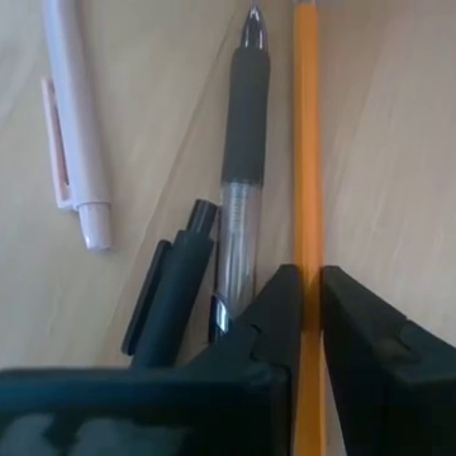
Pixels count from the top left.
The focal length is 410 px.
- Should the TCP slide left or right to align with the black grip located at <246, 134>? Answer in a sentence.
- The lateral correction needed for the black grip located at <246, 134> is to the left.
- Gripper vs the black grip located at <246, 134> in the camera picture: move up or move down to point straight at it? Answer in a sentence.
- In the camera picture, the jaws need to travel toward the black grip located at <246, 134> by going up.
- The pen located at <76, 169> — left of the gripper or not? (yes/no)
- yes
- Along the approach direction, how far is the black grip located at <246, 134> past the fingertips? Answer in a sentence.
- Projected onto the approach axis, the distance from the fingertips to the black grip located at <246, 134> comes to 1.0 cm.
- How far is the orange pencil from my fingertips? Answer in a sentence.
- Measured at the fingertips, my distance to the orange pencil is 3.1 cm.
